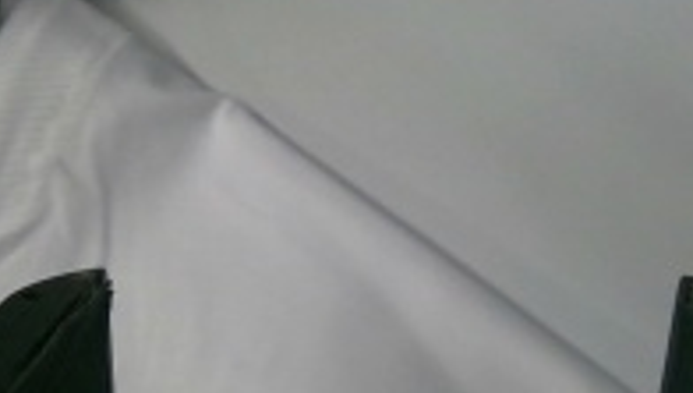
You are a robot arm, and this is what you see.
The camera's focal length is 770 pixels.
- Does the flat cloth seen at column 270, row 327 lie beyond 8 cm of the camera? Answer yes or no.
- Yes
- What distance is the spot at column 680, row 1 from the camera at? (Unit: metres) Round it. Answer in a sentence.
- The spot at column 680, row 1 lies at roughly 0.19 m from the camera.
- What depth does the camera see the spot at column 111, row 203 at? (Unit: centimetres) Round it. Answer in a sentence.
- The range from the camera to the spot at column 111, row 203 is 21 cm.
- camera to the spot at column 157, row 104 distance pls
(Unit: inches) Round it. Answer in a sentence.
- The spot at column 157, row 104 sits 9 in from the camera.
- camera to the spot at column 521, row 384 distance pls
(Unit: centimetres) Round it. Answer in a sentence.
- The spot at column 521, row 384 has a depth from the camera of 15 cm.
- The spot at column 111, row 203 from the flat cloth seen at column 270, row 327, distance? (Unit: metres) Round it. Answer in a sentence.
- The distance from the spot at column 111, row 203 to the flat cloth seen at column 270, row 327 is 0.06 m.
